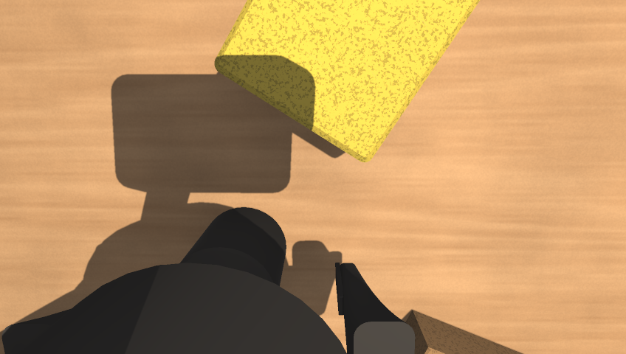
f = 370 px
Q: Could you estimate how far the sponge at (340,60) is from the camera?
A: Maybe 11.0 cm.
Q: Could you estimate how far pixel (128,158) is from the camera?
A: Maybe 15.6 cm.
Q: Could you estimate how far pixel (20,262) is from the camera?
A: Maybe 16.8 cm.
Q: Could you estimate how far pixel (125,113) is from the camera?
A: Maybe 15.2 cm.
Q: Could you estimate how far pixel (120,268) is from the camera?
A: Maybe 16.8 cm.
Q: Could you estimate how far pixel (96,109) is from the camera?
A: Maybe 15.1 cm.
